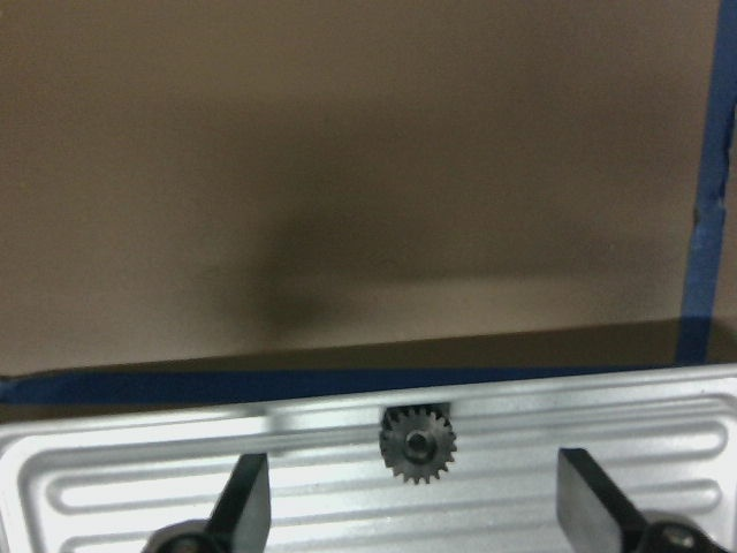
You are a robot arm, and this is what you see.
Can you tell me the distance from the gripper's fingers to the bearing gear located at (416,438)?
Approximately 1.5 cm.
